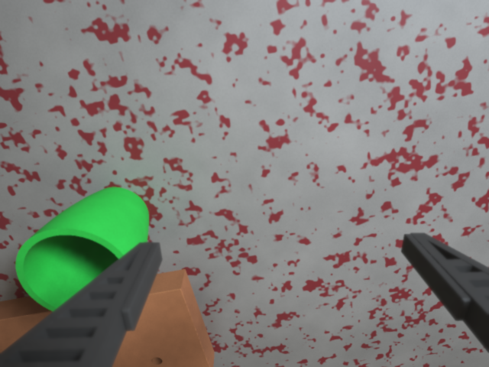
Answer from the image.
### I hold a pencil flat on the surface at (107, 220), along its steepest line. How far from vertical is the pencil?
roughly 4 degrees

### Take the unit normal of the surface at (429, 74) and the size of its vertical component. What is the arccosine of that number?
roughly 0 degrees

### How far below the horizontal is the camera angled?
roughly 65 degrees

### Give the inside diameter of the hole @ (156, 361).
roughly 9 millimeters

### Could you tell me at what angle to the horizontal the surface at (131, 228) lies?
roughly 84 degrees

